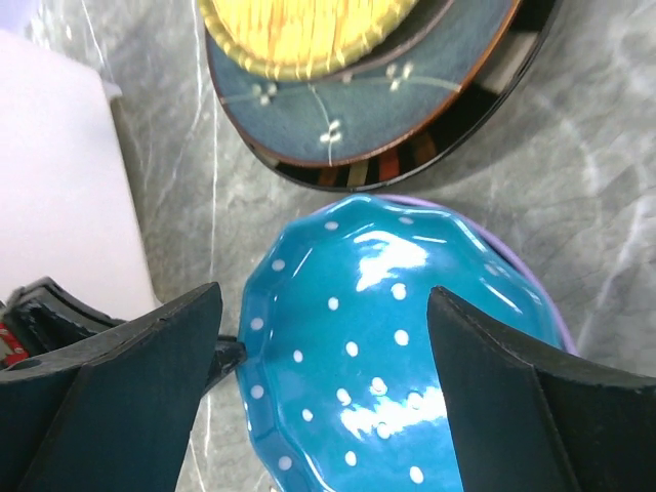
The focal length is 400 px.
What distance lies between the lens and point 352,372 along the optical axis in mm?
231

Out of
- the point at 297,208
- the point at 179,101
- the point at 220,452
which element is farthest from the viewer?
the point at 179,101

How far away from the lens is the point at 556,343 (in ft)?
0.546

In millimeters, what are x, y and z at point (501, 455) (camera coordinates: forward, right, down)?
(81, 34, 43)

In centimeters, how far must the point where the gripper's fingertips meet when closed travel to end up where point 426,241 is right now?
7.4

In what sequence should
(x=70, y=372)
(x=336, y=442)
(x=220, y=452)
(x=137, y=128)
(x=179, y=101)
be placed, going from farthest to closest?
(x=137, y=128)
(x=179, y=101)
(x=220, y=452)
(x=336, y=442)
(x=70, y=372)

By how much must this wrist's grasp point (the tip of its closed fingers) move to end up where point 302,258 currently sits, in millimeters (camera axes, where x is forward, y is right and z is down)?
(97, -15, -10)

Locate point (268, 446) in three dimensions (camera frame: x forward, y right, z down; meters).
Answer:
(0.259, -0.044, 0.131)

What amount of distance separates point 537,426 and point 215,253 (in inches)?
12.27

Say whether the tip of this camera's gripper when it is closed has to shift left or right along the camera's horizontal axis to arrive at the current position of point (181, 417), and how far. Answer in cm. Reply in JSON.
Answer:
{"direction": "left", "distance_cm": 3.8}

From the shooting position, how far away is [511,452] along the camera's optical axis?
0.076 m

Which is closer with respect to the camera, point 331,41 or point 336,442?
point 331,41

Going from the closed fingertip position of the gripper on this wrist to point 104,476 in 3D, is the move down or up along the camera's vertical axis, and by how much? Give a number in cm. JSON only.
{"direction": "down", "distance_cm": 2.7}

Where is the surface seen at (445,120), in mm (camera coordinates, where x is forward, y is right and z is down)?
(199, 54, -61)

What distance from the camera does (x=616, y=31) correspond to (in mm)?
187

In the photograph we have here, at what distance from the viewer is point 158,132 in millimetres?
391

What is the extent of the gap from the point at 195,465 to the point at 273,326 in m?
0.200

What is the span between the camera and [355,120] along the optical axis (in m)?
0.224

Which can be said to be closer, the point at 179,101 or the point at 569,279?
the point at 569,279

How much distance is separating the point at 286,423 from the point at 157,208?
24.7cm

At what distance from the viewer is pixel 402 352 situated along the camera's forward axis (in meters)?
0.213

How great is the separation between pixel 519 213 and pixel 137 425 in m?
0.195

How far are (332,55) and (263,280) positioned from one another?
0.137 metres

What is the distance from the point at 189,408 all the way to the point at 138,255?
29.4cm

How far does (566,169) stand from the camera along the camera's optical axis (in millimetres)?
199

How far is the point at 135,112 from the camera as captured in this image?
41.5 centimetres

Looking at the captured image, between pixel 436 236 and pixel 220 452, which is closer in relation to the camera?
pixel 436 236
